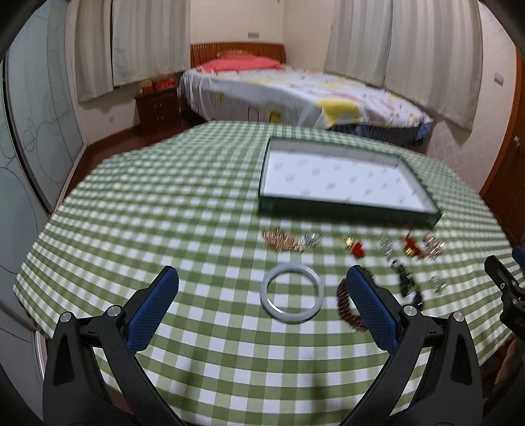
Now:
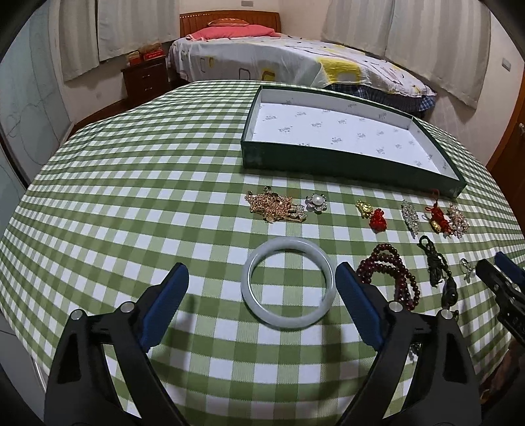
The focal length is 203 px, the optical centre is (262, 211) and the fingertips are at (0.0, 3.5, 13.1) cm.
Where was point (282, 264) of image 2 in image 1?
[287, 281]
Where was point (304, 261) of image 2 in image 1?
[302, 279]
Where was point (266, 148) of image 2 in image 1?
[277, 200]
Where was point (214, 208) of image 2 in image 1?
[239, 242]
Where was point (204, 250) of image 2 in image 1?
[233, 272]
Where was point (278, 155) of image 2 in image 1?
[286, 204]
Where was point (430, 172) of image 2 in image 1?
[406, 210]
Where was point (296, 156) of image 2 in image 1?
[300, 204]
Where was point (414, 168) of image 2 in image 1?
[392, 209]
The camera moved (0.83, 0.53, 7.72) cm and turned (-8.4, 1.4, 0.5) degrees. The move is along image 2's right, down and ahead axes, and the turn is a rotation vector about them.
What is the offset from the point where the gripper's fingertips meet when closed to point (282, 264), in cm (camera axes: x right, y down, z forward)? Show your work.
Same point in image 1: (287, 281)
Lens distortion: too large to triangulate
Estimated depth ≈ 15.1 cm
Right of the camera ≈ 1.5 cm
Down from the camera ≈ 4.1 cm
Offset = (right, down, depth) - fingertips = (1.5, 4.1, 15.1) - (0.0, 3.5, 13.1) = (1.5, 0.6, 2.0) cm
If I closed now, would that point be between the fingertips? no
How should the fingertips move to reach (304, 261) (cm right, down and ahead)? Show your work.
Same point in image 1: (302, 279)
Lens distortion: too large to triangulate
Estimated depth ≈ 15.3 cm
Right of the camera ≈ 3.3 cm
Down from the camera ≈ 3.9 cm
Offset = (right, down, depth) - fingertips = (3.3, 3.9, 15.3) - (0.0, 3.5, 13.1) = (3.3, 0.4, 2.2) cm
If I closed now, would that point be between the fingertips? no
